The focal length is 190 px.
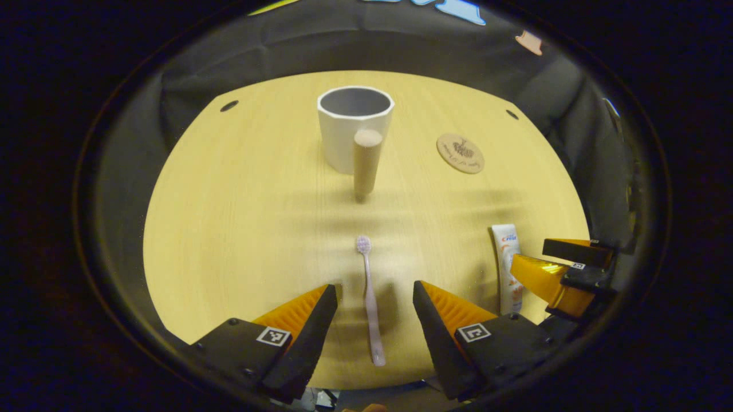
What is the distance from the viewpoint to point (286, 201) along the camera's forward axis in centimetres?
20.4

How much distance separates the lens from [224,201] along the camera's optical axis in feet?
0.64

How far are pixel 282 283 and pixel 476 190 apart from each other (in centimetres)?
28.9

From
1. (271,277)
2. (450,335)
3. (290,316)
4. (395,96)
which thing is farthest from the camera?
(395,96)

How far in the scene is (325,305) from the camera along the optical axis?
0.11 metres

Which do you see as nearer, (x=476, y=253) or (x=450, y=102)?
(x=476, y=253)

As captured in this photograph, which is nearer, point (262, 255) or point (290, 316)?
point (290, 316)

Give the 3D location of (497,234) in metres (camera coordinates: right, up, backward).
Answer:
(0.171, -0.034, -0.197)

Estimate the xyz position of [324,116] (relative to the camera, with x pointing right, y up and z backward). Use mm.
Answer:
(-40, 99, -144)

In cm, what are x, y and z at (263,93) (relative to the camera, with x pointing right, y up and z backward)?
(-25.9, 33.0, -30.4)

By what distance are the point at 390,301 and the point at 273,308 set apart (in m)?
0.13

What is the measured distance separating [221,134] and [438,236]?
43.0cm

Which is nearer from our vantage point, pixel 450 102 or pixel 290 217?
pixel 290 217

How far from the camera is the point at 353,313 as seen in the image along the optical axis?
6.35 inches

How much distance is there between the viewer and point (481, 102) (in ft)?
1.22

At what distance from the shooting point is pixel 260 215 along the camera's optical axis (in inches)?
7.61

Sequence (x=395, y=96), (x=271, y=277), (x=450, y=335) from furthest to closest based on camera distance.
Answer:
(x=395, y=96)
(x=271, y=277)
(x=450, y=335)

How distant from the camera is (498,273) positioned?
0.19 metres

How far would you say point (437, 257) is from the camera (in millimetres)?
193

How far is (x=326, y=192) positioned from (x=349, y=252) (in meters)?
0.09

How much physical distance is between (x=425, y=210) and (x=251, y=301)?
0.792ft

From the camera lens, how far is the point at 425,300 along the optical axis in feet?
0.35

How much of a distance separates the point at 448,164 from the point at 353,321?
0.878 ft
